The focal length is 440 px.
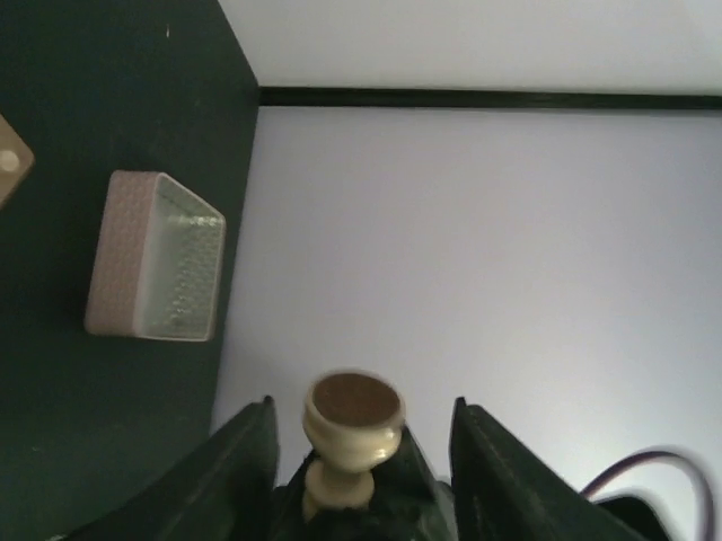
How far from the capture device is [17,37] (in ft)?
1.11

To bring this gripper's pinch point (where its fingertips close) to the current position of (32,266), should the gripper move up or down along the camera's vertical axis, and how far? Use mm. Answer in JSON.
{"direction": "up", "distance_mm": 39}

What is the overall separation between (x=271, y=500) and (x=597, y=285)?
81.8cm

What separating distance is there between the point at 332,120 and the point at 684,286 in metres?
0.72

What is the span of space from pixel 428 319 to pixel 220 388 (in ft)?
1.28

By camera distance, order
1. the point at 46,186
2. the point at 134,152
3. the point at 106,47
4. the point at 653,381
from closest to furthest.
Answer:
the point at 46,186
the point at 106,47
the point at 134,152
the point at 653,381

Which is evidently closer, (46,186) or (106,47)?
(46,186)

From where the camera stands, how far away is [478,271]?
0.80 meters

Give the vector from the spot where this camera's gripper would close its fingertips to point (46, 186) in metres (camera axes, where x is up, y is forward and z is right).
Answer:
(0.107, 0.276, -0.269)

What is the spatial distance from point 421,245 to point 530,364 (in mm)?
283

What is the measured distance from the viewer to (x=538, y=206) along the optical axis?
0.82 m

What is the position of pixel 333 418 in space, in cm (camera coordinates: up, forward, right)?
(-2.1, 6.5, -0.4)

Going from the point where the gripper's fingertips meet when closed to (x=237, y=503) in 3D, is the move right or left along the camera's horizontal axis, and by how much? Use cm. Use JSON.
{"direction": "left", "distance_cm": 2.0}

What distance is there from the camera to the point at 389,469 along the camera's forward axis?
0.267ft

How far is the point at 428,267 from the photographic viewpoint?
0.81m

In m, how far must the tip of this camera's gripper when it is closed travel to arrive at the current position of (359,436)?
0.03

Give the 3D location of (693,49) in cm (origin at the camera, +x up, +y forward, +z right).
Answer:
(36.8, 71.8, 54.1)

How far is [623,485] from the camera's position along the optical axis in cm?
71.2

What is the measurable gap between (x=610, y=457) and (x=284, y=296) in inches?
24.19

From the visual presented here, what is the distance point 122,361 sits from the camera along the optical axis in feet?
1.59

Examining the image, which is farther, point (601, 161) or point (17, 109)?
point (601, 161)

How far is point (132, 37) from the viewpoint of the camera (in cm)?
47.1

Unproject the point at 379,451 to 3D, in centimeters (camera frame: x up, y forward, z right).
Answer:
(-2.7, 6.7, 0.3)

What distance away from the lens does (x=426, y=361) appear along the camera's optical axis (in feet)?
2.54

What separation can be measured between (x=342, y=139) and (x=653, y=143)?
0.59 metres

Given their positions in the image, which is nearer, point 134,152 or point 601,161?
point 134,152

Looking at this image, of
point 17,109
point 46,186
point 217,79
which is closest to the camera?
point 17,109
